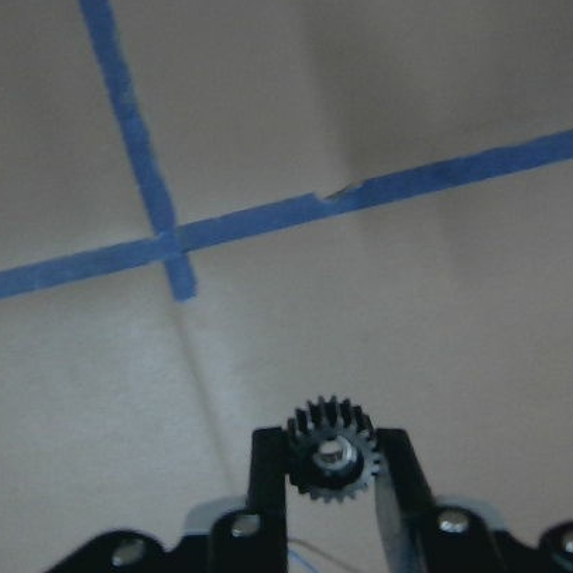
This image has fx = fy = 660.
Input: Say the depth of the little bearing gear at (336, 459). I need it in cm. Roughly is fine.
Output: Looks like 14 cm.
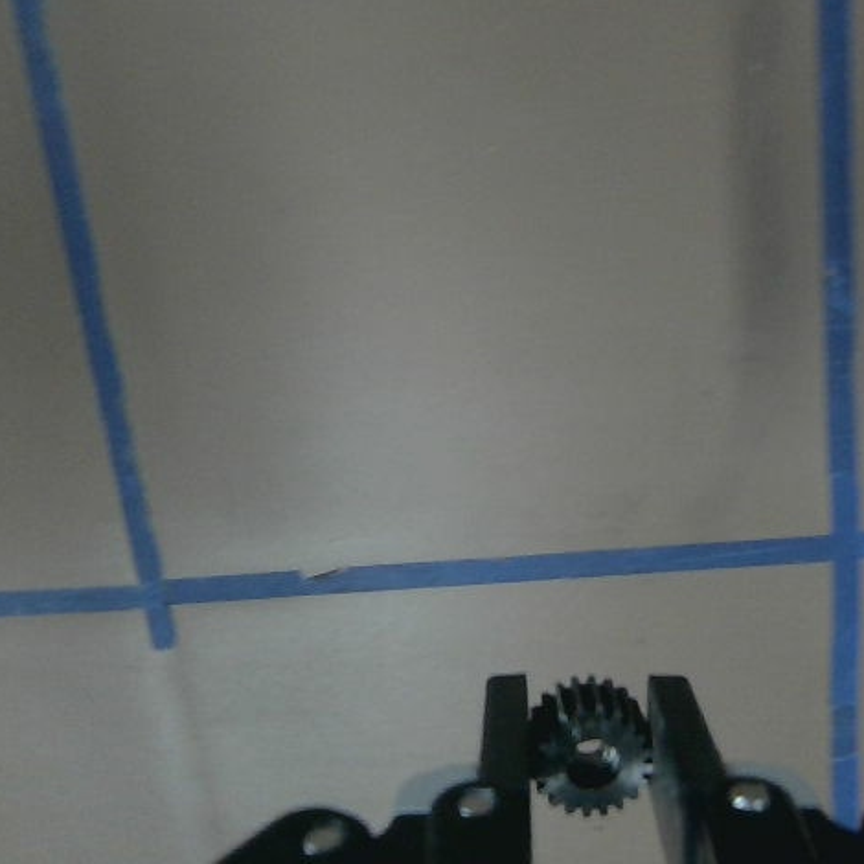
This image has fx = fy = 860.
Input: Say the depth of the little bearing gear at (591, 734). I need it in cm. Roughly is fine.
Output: Looks like 14 cm.
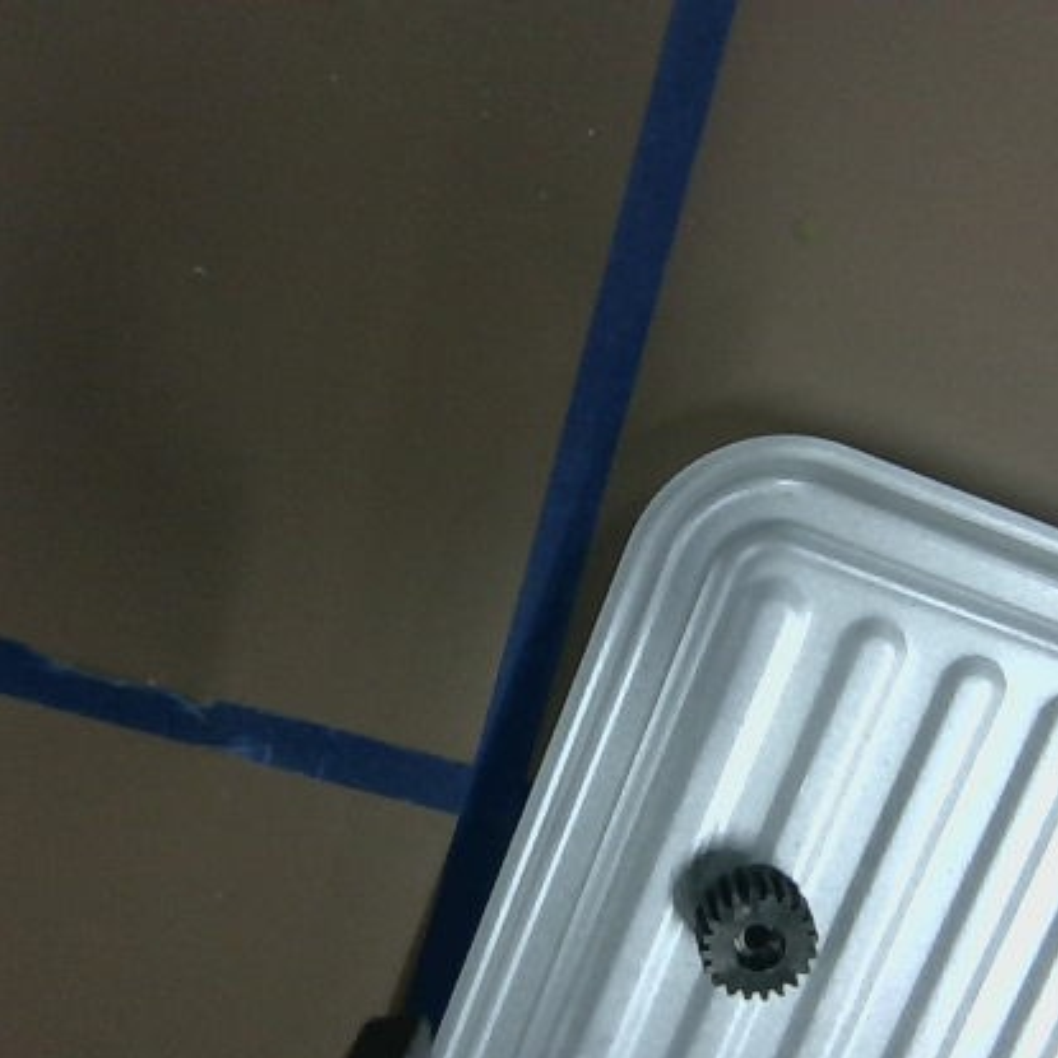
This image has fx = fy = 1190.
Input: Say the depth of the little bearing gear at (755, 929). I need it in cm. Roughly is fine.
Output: Looks like 21 cm.
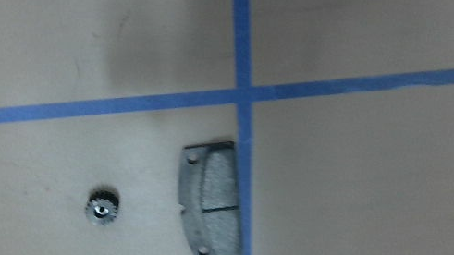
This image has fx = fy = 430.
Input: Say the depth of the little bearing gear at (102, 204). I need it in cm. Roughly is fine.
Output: Looks like 30 cm.
